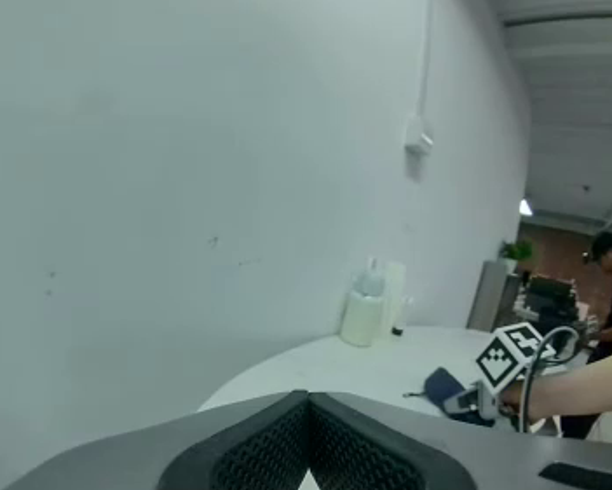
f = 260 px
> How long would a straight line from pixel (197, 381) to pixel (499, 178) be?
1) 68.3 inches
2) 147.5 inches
1)
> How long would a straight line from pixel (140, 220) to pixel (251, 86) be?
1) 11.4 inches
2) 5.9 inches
1)
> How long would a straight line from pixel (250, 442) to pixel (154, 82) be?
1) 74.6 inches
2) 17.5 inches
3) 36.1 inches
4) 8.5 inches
2)
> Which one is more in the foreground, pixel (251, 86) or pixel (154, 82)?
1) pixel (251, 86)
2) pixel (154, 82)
2)
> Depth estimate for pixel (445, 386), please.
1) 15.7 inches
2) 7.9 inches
1)
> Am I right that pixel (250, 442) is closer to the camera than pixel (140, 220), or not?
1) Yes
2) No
1)
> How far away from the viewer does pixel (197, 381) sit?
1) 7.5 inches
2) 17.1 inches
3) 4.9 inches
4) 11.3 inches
2)
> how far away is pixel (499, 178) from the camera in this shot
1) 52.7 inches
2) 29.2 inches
1)
